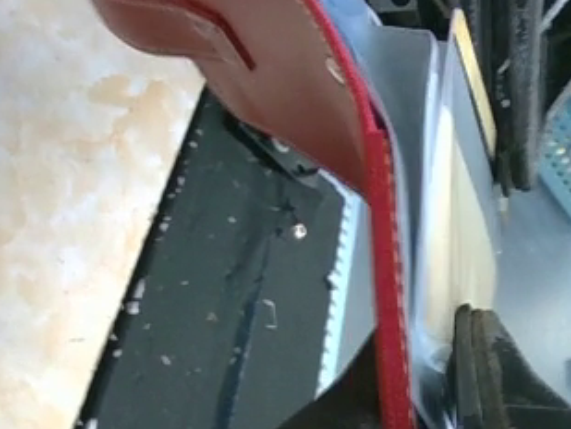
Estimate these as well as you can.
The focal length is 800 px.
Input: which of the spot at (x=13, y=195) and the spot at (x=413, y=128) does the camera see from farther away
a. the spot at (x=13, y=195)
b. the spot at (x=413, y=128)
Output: a.
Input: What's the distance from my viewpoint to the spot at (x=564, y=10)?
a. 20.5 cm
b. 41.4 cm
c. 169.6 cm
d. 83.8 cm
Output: a.
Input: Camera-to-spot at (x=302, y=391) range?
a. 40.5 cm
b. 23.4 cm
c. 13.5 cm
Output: a.
